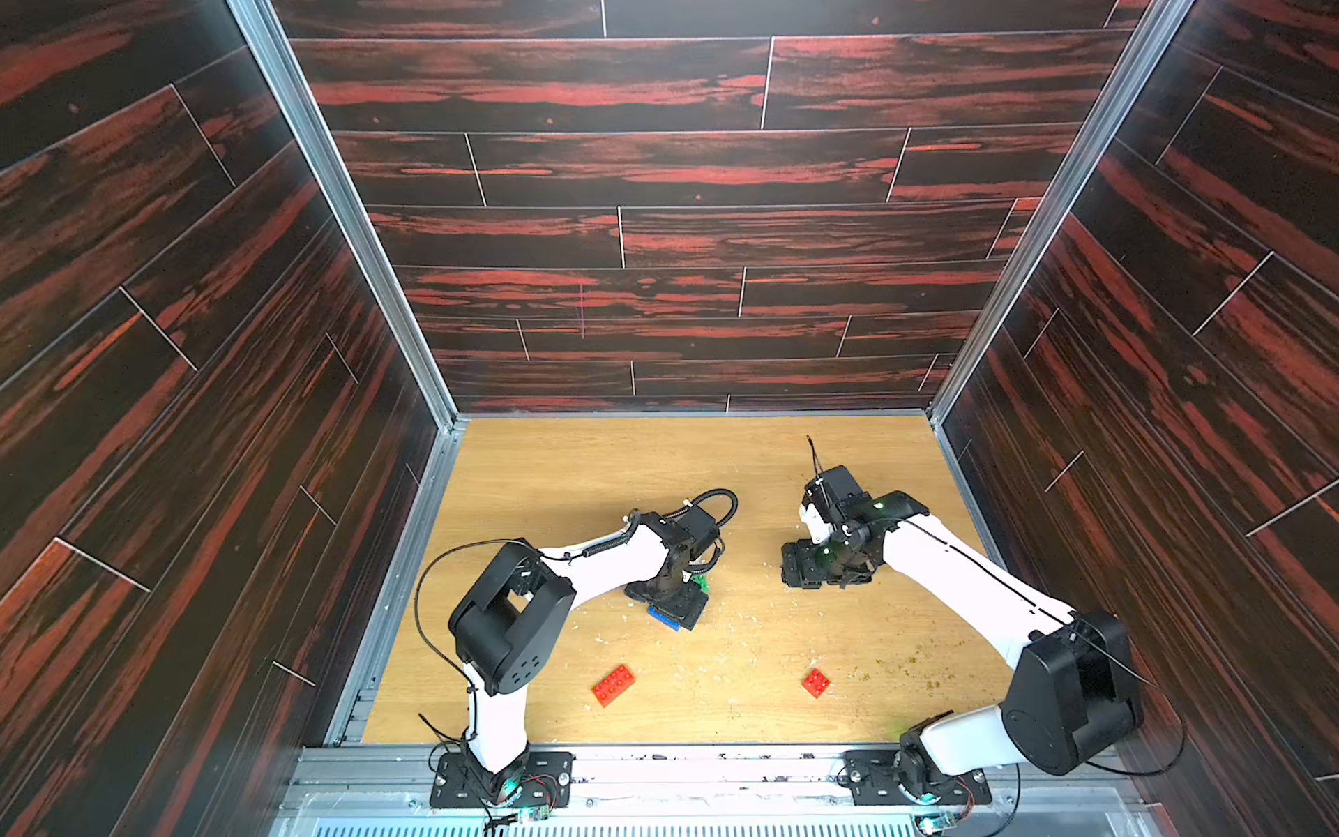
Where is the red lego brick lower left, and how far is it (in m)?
(616, 683), 0.829 m
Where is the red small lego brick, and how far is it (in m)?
(816, 683), 0.826 m
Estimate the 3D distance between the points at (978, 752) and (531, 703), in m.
0.629
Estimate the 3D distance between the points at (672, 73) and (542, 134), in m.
0.215
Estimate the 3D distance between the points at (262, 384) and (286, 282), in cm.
16.6
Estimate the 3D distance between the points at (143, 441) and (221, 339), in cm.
16.4
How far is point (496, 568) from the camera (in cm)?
51.4
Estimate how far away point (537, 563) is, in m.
0.526
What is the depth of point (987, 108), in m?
0.762
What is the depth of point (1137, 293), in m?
0.721
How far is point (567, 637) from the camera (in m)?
0.892
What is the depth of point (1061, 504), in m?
0.861
